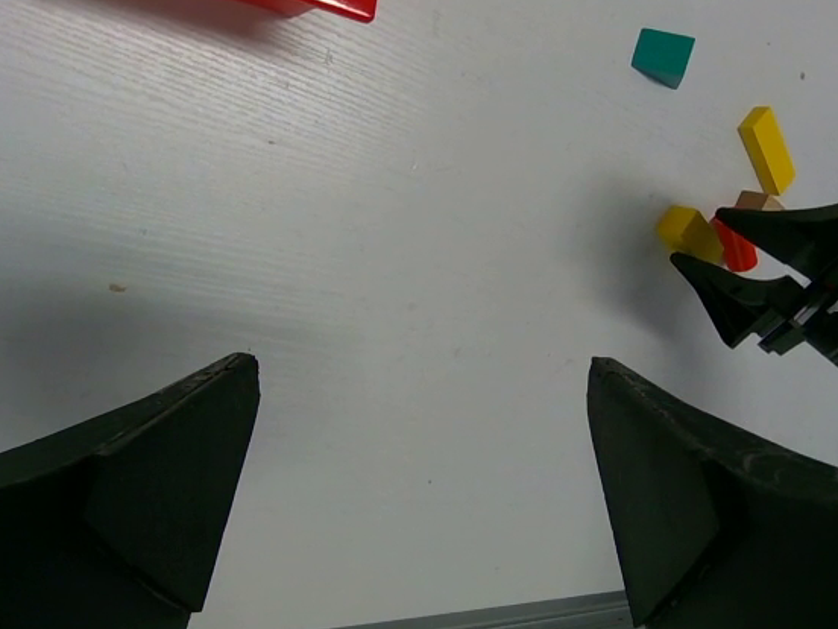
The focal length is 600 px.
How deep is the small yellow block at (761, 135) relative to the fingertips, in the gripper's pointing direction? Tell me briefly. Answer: Still 31.5 centimeters.
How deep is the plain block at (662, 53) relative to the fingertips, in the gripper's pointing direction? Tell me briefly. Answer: Still 29.5 centimeters.
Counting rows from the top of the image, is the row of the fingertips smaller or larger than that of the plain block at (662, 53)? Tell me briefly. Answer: The row number is larger for the fingertips.
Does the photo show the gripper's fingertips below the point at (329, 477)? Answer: No.
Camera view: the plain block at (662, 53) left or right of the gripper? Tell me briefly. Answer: For the plain block at (662, 53), it's right.
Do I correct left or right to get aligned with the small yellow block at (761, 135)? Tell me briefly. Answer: Right, as far as I can tell.
